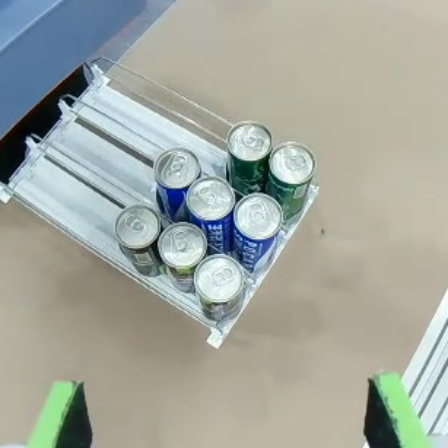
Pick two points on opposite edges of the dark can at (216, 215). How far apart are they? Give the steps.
Actual size: about 4.3 cm
Edges: (190, 215), (231, 215)
Size in the image = 231 - 190 = 41 px
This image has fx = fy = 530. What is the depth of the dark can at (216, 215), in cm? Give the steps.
Depth = focal length * actual size / size in the image = 530 * 4.3 / 41 = 55.6 cm
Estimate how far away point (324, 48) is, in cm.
79.9
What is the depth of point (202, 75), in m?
0.78
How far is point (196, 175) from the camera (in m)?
0.56
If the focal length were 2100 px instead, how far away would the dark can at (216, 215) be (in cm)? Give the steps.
Depth = focal length * actual size / size in the image = 2100 * 4.3 / 41 = 220.2 cm
